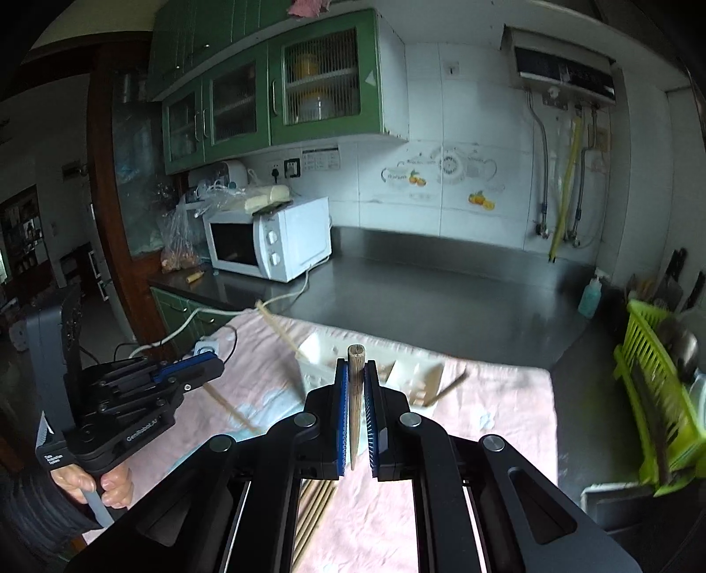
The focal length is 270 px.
How far does the camera sit from the chopstick near 355,388? In meters, please. (Use "none" if it's out of view.)

Along the camera's viewing axis, the chopstick near 355,388 is 0.120m out.

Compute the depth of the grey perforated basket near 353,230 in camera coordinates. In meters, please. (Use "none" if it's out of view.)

none

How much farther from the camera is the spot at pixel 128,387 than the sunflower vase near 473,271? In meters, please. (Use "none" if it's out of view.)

none

is the spot at pixel 268,76 further away than 0.33m from cam
Answer yes or no.

yes

distance from the spot at pixel 189,121 to the spot at pixel 341,504? In meters, please.

Between the spot at pixel 189,121 and the spot at pixel 341,504, the distance is 1.402m.

